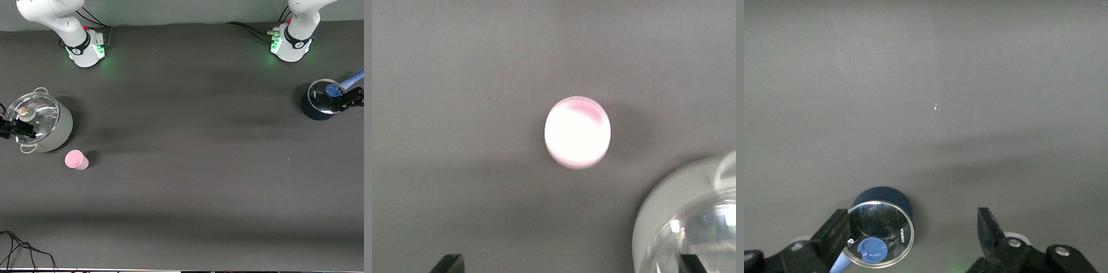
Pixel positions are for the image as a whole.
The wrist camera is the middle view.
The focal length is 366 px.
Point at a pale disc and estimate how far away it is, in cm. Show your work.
Position in the image: (577, 133)
Opposite edges: (544, 132), (611, 132)
Size in pixels = 611 - 544 = 67 px
Actual size ≈ 8.4 cm
Depth = focal length * actual size / size in pixels = 366 * 8.4 / 67 = 45.9 cm
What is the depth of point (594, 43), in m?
0.479
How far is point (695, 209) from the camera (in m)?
0.382
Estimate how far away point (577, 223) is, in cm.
53.3
